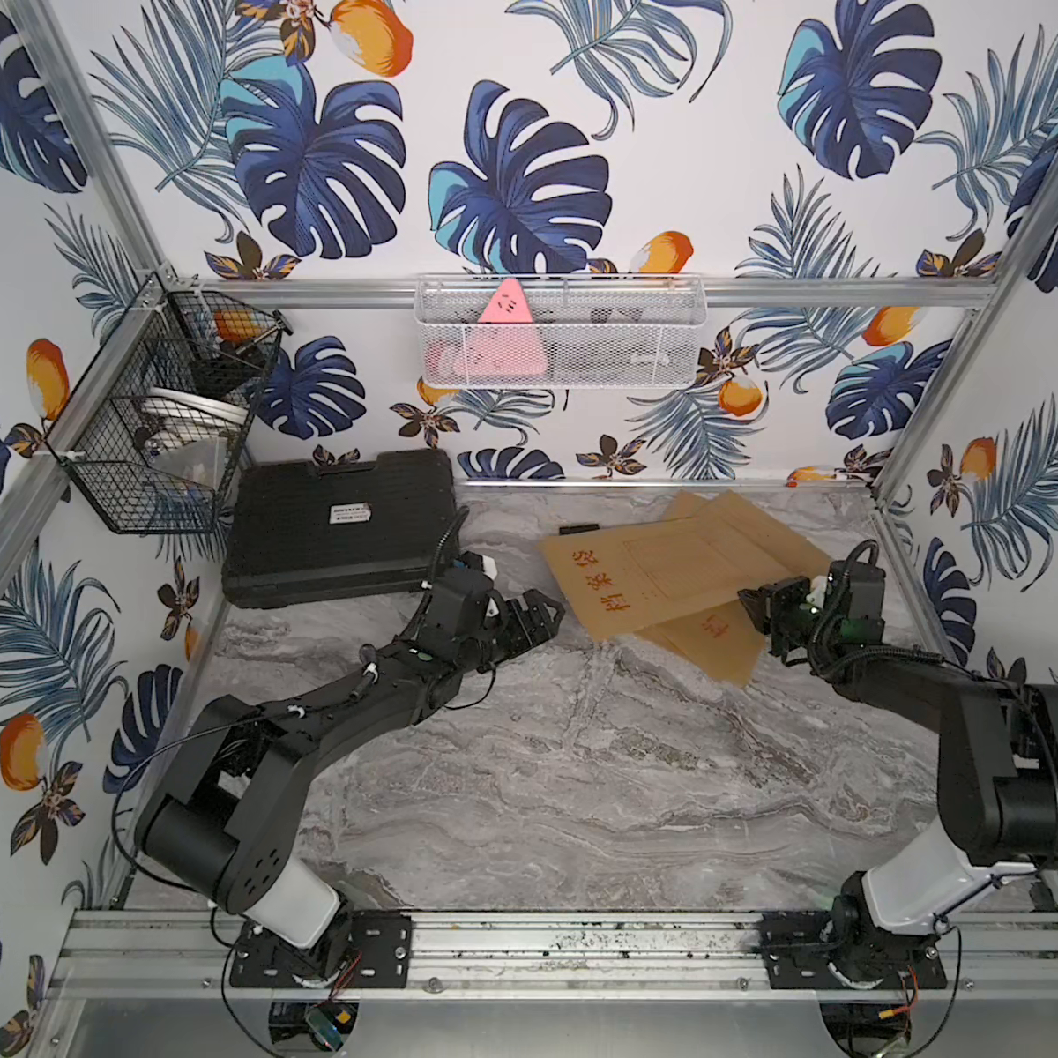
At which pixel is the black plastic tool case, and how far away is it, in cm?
(294, 525), 114.5 cm
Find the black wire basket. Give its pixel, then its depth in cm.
(141, 438), 85.8 cm
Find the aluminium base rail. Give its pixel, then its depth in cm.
(460, 957), 77.0 cm
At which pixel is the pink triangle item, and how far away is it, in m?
(506, 342), 0.907 m
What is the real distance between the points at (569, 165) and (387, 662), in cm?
65.6
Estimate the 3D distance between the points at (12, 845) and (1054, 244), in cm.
144.0
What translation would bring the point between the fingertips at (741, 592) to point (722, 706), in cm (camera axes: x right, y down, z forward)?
-3.0, 16.8, -0.5
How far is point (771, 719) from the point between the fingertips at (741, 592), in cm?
18.8
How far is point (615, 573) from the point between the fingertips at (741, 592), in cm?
18.9
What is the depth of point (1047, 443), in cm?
87.0
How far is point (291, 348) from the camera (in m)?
1.054
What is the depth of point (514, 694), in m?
0.976
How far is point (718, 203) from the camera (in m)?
0.873
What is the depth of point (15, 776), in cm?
69.4
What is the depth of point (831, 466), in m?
1.264
